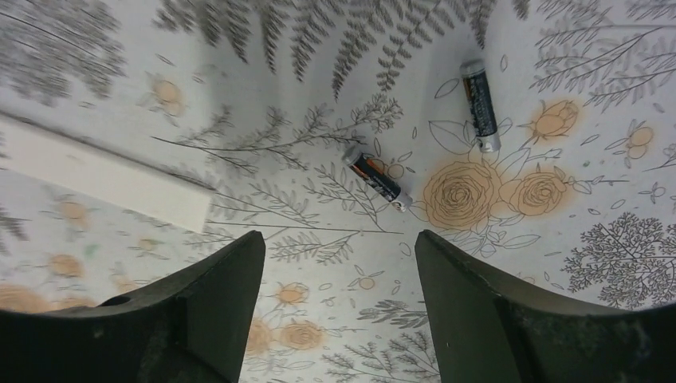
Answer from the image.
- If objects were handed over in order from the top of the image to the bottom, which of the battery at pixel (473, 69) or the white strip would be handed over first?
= the battery
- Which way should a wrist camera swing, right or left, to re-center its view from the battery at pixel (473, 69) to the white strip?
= left
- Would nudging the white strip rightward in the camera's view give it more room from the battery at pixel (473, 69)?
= no
